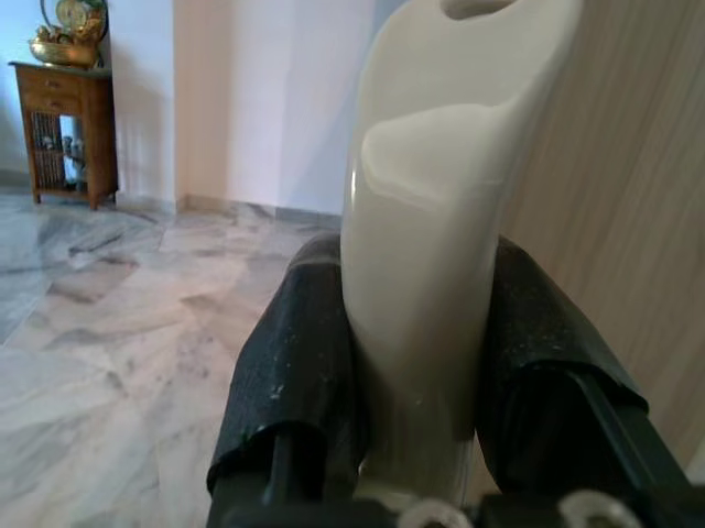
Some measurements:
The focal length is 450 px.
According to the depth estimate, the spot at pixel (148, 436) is 103.3 centimeters from the camera.
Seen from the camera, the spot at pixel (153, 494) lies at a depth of 89.6 centimeters.
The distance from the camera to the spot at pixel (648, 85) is 47.8 centimeters.
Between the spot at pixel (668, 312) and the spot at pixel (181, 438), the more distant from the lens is the spot at pixel (181, 438).
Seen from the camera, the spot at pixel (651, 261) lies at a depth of 54.5 centimeters.
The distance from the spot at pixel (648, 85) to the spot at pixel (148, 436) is 113.8 centimeters.
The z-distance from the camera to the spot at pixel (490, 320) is 6.6 centimeters.
